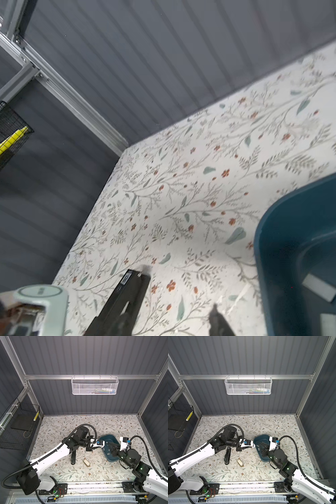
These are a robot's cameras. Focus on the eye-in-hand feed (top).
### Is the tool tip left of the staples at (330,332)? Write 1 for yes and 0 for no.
1

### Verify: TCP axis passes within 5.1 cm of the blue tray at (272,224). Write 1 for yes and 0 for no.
0

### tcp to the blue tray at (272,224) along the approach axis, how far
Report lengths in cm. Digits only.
12.7

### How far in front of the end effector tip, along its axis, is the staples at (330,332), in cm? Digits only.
5.9

